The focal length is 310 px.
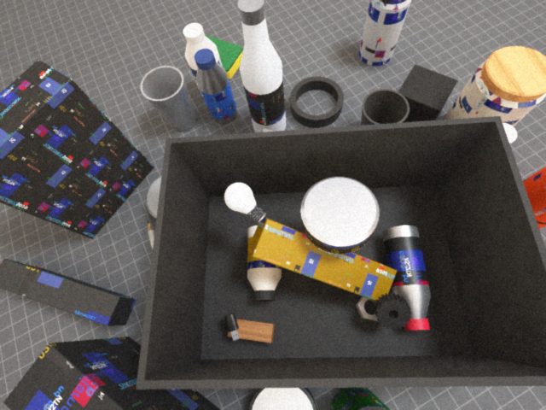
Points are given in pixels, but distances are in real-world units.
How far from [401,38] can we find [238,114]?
1.178 feet

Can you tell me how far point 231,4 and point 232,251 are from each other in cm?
56.0

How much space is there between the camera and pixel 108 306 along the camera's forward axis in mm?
422

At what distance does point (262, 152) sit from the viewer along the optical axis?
1.269 feet

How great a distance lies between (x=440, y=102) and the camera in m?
0.476

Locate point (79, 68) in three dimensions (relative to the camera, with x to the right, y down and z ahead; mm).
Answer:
(-413, -291, 654)

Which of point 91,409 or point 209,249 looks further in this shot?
point 209,249

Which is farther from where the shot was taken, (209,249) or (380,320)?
(209,249)

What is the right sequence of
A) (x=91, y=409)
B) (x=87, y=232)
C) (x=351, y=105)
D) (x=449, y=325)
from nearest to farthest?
1. (x=91, y=409)
2. (x=449, y=325)
3. (x=87, y=232)
4. (x=351, y=105)

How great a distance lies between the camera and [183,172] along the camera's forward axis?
15.74 inches

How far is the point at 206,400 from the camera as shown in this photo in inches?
16.10

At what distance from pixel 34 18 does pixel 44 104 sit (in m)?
0.595

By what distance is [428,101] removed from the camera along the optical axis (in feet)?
1.569

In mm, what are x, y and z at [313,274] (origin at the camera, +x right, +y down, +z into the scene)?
(48, 83, 365)

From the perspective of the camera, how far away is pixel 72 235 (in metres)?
0.517

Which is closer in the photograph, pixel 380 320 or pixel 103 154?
pixel 380 320

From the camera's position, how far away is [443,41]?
59.8 centimetres

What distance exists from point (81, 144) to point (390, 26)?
505mm

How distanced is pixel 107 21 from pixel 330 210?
713 millimetres

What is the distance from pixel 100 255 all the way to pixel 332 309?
378mm

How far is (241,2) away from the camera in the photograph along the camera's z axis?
1.147ft

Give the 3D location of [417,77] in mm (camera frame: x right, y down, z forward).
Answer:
(234, -206, 496)

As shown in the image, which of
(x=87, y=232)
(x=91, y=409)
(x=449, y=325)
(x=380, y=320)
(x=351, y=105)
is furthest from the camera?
(x=351, y=105)
